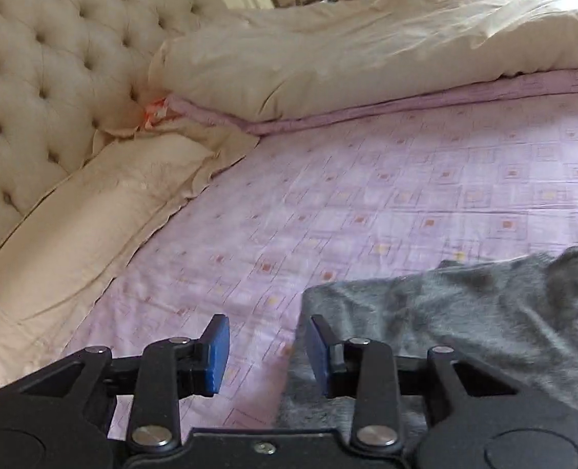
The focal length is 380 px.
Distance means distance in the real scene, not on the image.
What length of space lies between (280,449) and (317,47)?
83.3 cm

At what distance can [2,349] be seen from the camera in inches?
18.16

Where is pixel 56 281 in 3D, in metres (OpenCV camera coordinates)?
(-0.383, 0.078, 0.546)

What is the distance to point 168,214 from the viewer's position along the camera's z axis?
663 mm

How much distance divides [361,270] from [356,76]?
0.39m

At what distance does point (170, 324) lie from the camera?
41.6 cm

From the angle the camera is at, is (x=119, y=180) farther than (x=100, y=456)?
Yes

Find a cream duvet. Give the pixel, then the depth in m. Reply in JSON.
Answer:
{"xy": [391, 49], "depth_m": 0.581}

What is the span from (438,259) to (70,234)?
57.9cm

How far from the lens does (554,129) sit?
1.246 ft

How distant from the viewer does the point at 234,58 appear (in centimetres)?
77.1

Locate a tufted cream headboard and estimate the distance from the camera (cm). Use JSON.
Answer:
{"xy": [5, 79], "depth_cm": 70.5}

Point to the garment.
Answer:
(492, 315)

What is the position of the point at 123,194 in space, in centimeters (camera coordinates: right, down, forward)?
(-30.1, -7.4, 65.0)

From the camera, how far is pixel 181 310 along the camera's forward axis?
1.410 feet

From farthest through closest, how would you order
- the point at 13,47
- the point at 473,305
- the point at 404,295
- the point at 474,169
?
the point at 13,47 > the point at 474,169 > the point at 404,295 > the point at 473,305

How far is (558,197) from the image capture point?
30.4cm

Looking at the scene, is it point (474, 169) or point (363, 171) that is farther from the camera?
point (363, 171)

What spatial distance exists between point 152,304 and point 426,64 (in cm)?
53.1

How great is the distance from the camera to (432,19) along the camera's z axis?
598 millimetres
